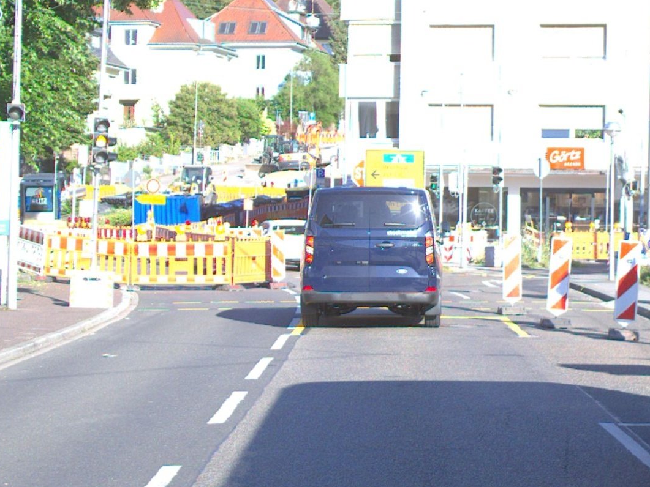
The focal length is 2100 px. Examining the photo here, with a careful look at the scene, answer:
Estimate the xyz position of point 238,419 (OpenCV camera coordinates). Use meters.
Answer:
(-0.68, 1.36, 16.30)

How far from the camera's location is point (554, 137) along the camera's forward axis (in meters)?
78.4

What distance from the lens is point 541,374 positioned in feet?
67.7

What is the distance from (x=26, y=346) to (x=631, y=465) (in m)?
12.6

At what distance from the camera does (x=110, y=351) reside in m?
24.5

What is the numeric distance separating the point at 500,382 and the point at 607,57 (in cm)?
5960

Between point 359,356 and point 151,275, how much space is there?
72.2 feet

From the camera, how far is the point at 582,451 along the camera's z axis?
1407 cm

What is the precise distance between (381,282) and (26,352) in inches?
243

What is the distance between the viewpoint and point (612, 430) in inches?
608

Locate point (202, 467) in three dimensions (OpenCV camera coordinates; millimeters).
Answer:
(-755, 1371, 12980)

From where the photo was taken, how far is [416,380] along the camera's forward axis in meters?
20.1

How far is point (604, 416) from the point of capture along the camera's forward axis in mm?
16583

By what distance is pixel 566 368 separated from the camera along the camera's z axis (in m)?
21.5

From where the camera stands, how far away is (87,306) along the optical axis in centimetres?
3396

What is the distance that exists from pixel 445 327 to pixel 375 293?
46.4 inches

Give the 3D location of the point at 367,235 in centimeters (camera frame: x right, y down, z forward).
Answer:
(58, -10, 2851)
